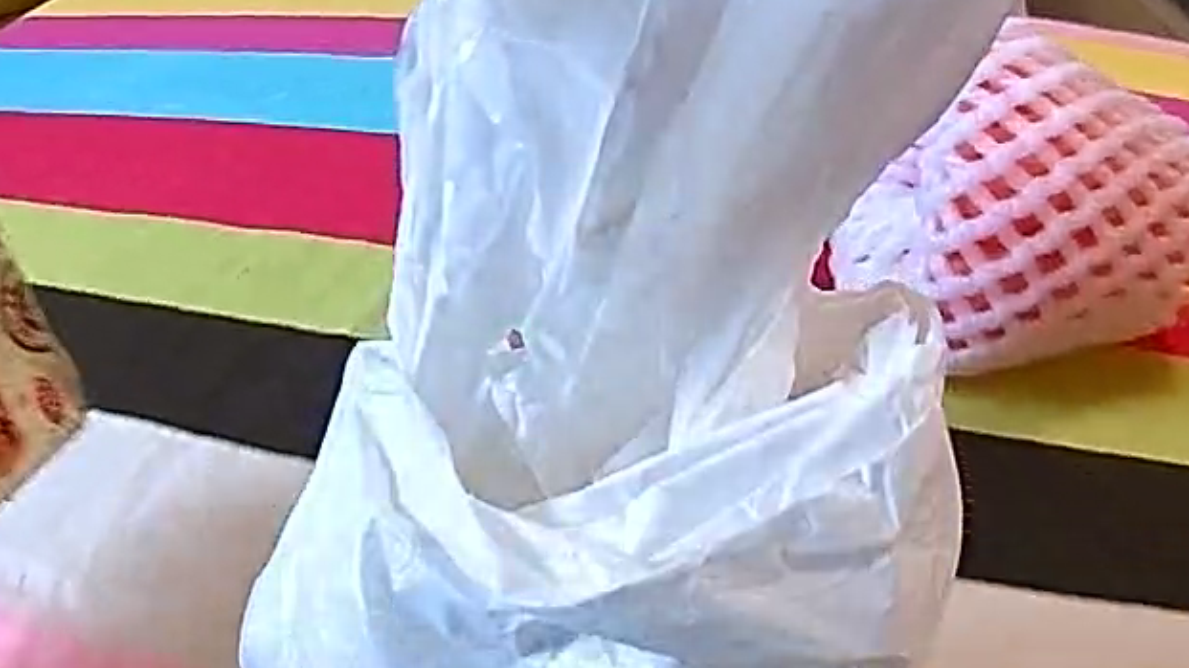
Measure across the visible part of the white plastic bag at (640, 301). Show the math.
True span ≈ 4.3 cm
Edge pixels: (398, 242), (939, 374)
Apparent span = √((939 - 398)² + (374 - 242)²) = 557 px
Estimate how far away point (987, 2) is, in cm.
7.9
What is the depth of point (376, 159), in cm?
36.6
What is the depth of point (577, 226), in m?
0.085
